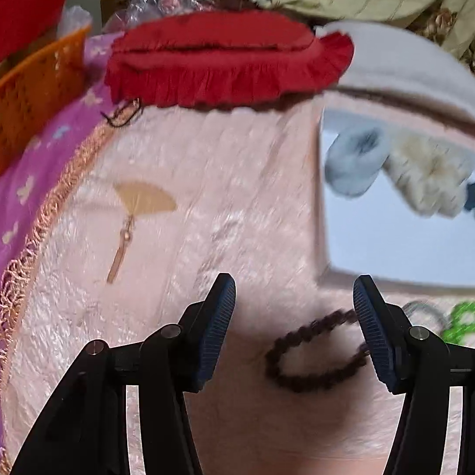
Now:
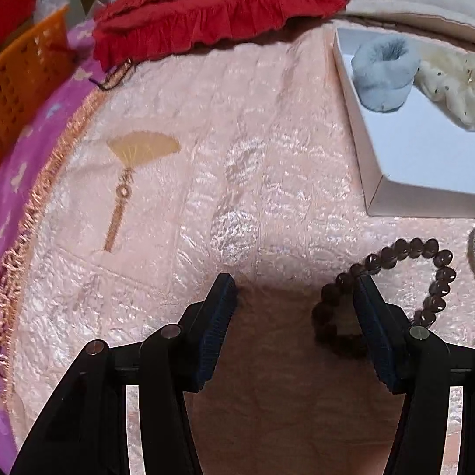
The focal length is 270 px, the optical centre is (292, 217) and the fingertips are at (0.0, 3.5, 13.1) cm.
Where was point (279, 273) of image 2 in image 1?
[243, 323]
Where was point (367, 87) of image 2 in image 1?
[336, 175]
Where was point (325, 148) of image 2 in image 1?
[293, 227]
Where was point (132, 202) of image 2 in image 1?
[133, 246]
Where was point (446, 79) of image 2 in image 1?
[410, 169]
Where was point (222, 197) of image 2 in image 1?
[206, 257]
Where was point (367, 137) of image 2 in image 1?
[325, 226]
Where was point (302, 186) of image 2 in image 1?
[269, 259]
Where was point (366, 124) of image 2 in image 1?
[326, 214]
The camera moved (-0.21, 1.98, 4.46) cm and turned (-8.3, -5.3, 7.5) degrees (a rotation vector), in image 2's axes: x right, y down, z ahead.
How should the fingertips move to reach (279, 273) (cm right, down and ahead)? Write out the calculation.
Same point in image 1: (243, 323)
Lens distortion: too large to triangulate
Estimated depth ≈ 12.8 cm
Right of the camera = (x − centre x) × depth / focal length = (279 − 292) × 12.8 / 270 = -0.6 cm
Down from the camera = (y − centre y) × depth / focal length = (273 − 217) × 12.8 / 270 = 2.7 cm
From the fingertips = (right, down, depth) − fingertips = (-0.6, 2.7, 12.8) − (0.0, 3.5, 13.1) = (-0.6, -0.8, -0.3) cm
Would the fingertips close on that exact spot? yes
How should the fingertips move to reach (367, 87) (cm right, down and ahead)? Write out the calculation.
Same point in image 1: (336, 175)
Lens distortion: too large to triangulate
Estimated depth ≈ 17.7 cm
Right of the camera ≈ 5.5 cm
Down from the camera ≈ -9.6 cm
From the fingertips = (right, down, depth) − fingertips = (5.5, -9.6, 17.7) − (0.0, 3.5, 13.1) = (5.5, -13.1, 4.6) cm
Would the fingertips close on that exact spot? no
